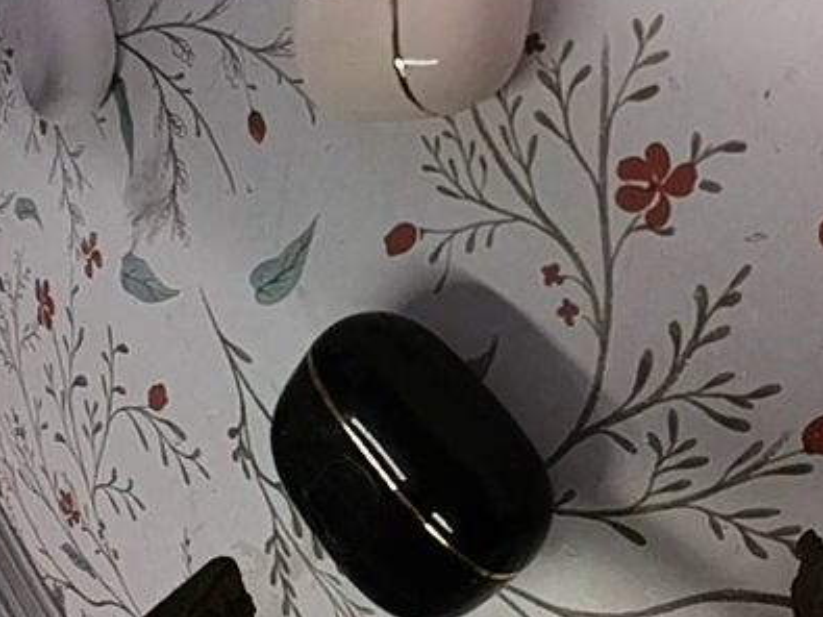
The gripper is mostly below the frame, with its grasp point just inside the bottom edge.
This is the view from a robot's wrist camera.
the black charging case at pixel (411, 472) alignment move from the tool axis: left 17 millimetres, then up 11 millimetres
